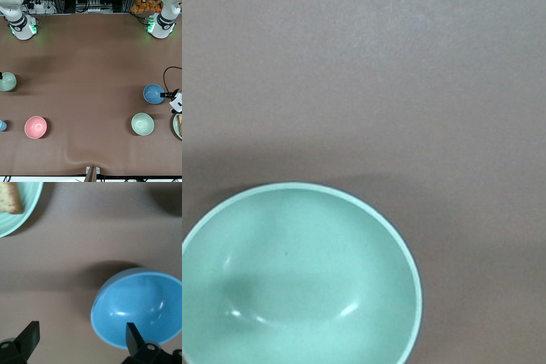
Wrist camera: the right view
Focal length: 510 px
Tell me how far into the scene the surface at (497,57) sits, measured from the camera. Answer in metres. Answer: 0.301 metres.
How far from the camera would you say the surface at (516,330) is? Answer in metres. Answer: 0.337 metres.
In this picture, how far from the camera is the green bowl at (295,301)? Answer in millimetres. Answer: 315 millimetres.
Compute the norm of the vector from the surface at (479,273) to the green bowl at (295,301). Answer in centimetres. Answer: 11.5 centimetres.
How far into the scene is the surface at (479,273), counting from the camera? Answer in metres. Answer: 0.327 metres.
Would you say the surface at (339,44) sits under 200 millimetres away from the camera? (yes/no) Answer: No.
